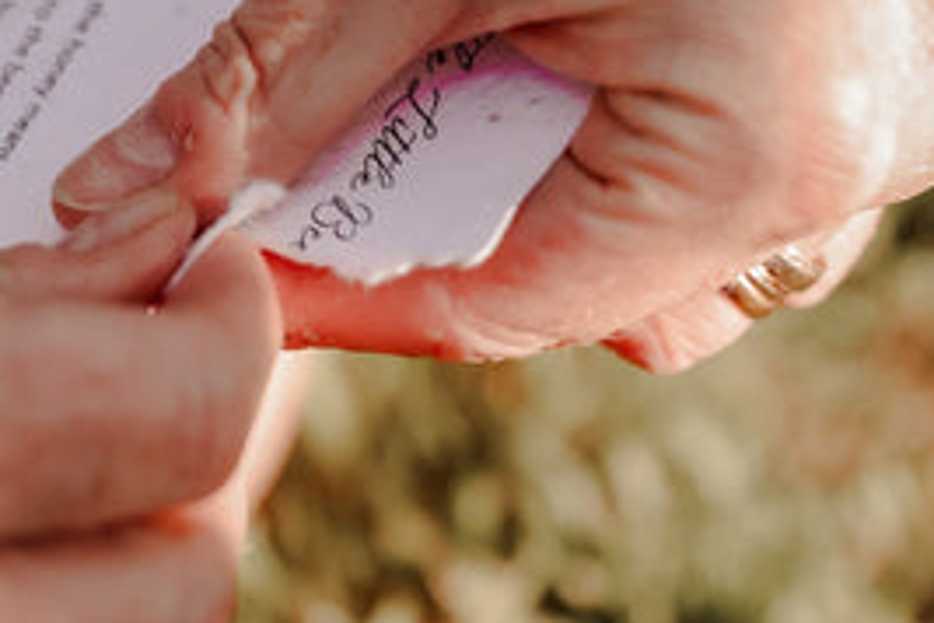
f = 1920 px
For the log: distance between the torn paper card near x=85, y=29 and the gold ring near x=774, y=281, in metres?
roughly 0.093 metres

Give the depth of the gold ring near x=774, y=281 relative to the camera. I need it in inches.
It's 9.6 inches away.

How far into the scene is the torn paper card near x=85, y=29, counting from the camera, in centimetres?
The torn paper card near x=85, y=29 sits about 23.0 centimetres away.

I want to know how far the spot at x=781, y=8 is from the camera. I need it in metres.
I'd estimate 0.198 metres.

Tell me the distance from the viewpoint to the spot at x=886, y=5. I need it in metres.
Maybe 0.203 metres.

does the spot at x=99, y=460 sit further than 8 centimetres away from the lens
yes

